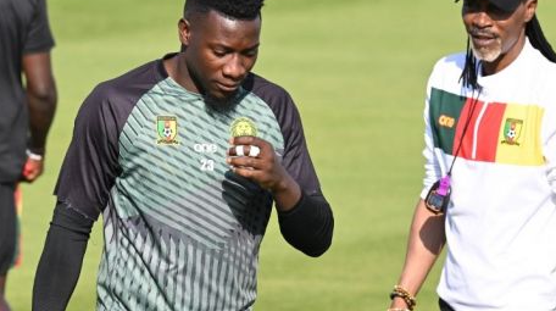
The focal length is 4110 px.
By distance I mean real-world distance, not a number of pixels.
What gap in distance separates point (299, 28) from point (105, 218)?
137 feet

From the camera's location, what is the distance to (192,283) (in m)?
13.9

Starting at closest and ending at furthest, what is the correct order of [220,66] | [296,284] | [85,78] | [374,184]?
1. [220,66]
2. [296,284]
3. [374,184]
4. [85,78]

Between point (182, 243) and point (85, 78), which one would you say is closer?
point (182, 243)

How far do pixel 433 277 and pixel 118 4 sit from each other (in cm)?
3106

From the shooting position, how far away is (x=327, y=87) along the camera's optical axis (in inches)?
1838

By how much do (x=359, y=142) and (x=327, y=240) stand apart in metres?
26.2

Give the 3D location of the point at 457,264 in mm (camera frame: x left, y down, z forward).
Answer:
(-683, 412, 15605)

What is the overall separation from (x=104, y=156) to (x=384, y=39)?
4058 centimetres

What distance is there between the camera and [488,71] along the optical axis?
1560cm

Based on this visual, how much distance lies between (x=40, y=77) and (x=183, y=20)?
24.4 feet

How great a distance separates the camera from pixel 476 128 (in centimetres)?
1542

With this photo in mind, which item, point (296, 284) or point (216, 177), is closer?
point (216, 177)

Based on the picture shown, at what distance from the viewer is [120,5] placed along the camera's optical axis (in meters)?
60.4

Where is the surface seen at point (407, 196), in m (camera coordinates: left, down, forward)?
(-1.11, 0.36, 35.18)

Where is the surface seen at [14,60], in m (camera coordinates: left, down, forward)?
(1.35, -0.49, 21.09)

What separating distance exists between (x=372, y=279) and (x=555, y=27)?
26605 mm

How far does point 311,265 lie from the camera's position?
30.3m

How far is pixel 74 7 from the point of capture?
2369 inches

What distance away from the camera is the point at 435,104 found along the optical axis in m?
15.9

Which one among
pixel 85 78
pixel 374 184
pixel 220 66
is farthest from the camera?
pixel 85 78

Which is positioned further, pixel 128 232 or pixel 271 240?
pixel 271 240

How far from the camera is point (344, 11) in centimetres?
5902
